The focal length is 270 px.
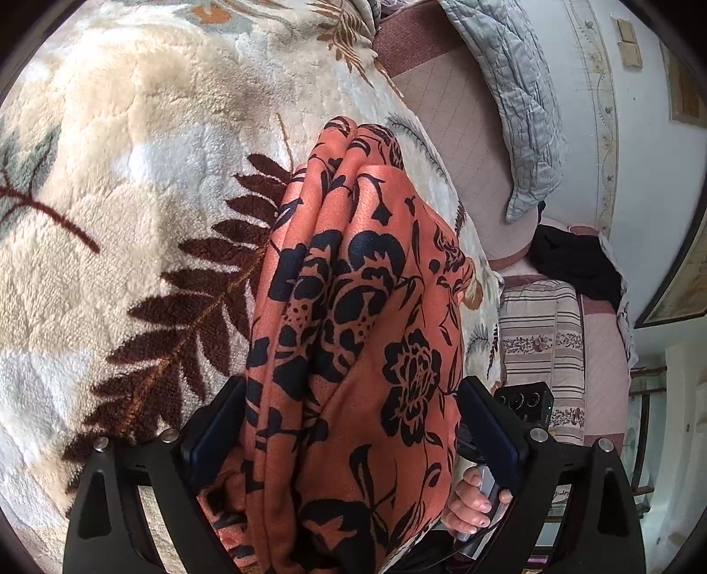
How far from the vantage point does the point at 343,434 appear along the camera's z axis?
0.295ft

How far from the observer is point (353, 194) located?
0.399ft

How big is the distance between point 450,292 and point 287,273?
149 mm

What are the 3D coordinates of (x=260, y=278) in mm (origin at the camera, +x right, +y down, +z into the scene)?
(-44, -12, 123)

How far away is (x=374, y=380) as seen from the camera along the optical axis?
0.106m

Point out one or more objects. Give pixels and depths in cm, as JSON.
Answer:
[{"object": "pinkish headboard", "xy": [459, 133], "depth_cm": 42.7}, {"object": "black cloth", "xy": [575, 265], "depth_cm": 70.3}, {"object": "grey quilted pillow", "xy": [516, 101], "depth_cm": 29.1}, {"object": "fleecy leaf-print blanket", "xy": [133, 185], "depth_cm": 6.3}]

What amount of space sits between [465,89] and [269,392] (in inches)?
21.33

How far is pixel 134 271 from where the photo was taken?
0.224 ft

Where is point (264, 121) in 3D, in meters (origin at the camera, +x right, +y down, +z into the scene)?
(-0.049, -0.102, 0.120)

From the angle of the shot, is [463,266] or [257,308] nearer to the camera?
[257,308]

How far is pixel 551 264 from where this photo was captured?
0.738 meters

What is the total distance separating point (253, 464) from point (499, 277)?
96.5 centimetres

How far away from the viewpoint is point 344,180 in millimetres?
125

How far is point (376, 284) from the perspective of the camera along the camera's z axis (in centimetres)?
10.9

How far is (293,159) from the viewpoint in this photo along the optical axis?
0.468ft

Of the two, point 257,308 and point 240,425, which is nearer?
point 240,425

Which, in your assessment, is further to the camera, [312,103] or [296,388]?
[312,103]

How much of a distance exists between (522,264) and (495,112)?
0.599 meters
